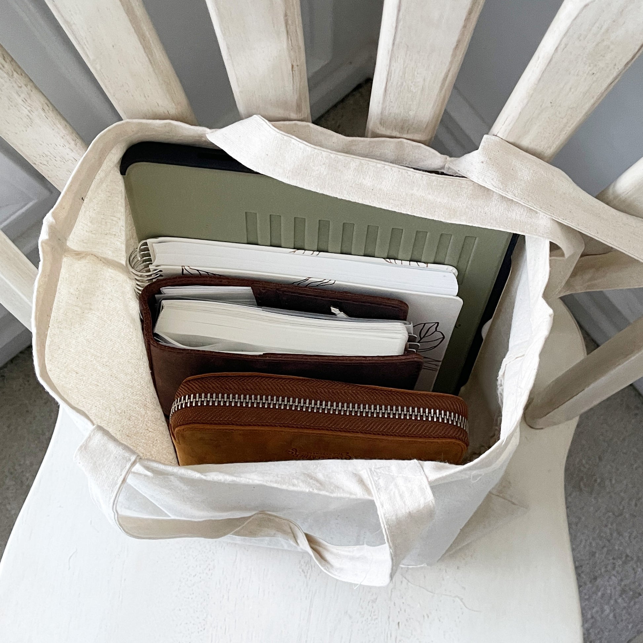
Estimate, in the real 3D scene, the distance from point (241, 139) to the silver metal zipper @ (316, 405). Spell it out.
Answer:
seventeen centimetres
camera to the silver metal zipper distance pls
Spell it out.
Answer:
fifty-five centimetres
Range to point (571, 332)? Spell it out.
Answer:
seventy-one centimetres
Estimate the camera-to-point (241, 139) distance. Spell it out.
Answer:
fifty-one centimetres
